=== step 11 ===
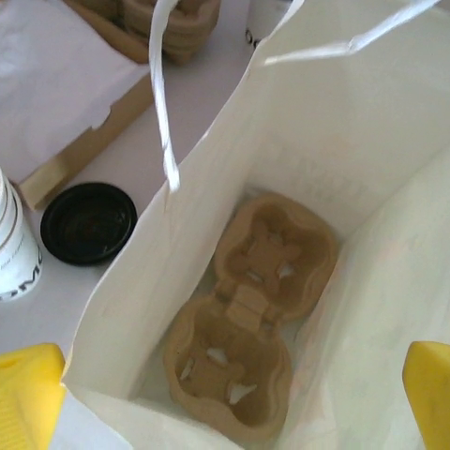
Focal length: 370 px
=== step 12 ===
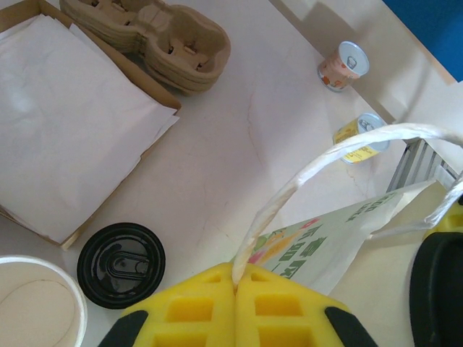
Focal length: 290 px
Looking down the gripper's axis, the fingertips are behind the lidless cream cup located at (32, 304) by 10.8 centimeters.
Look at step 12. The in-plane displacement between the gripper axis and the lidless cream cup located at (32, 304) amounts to 18.3 centimeters left and 14.6 centimeters down.
